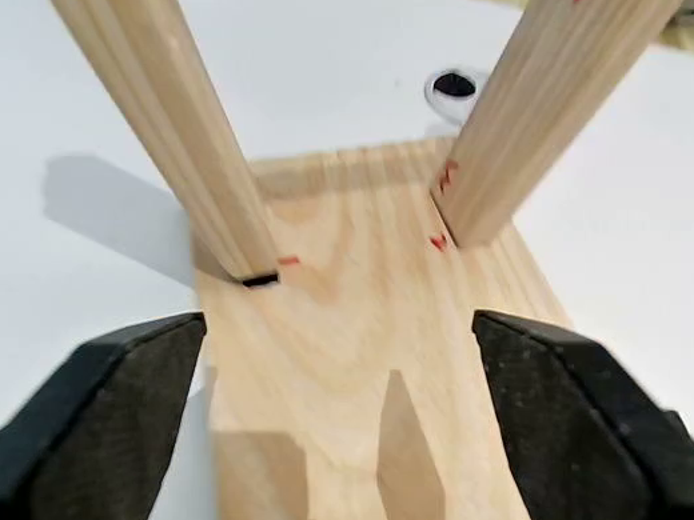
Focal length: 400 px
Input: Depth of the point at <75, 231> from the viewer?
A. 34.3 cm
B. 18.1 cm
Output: B.
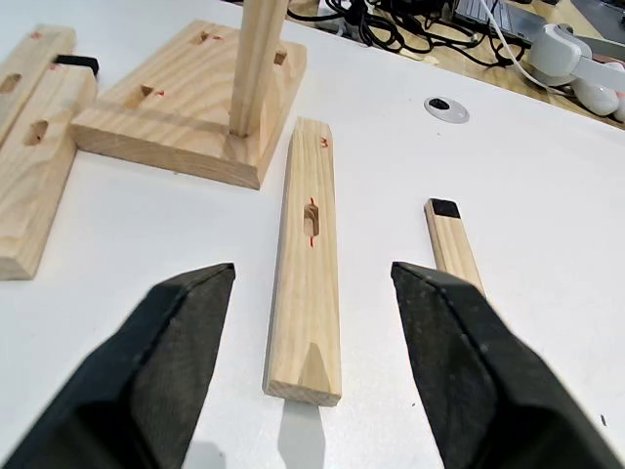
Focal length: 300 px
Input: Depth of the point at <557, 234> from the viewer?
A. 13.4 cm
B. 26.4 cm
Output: B.
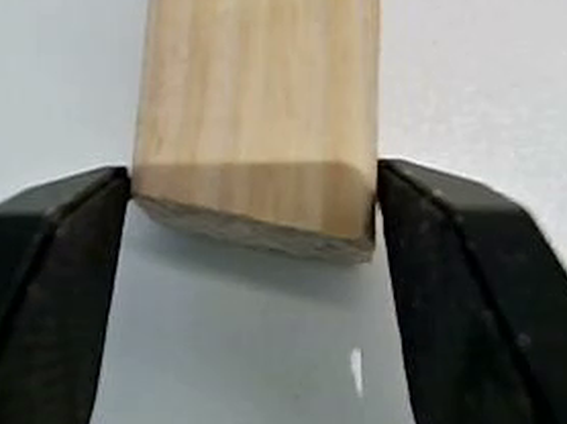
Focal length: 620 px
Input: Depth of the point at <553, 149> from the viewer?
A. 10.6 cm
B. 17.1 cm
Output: A.
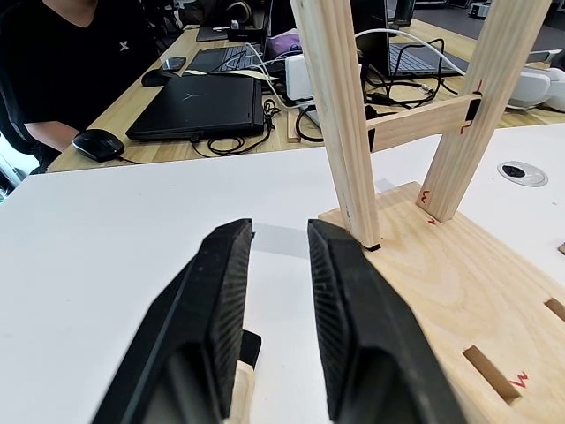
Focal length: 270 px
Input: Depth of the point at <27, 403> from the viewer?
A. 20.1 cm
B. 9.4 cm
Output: A.
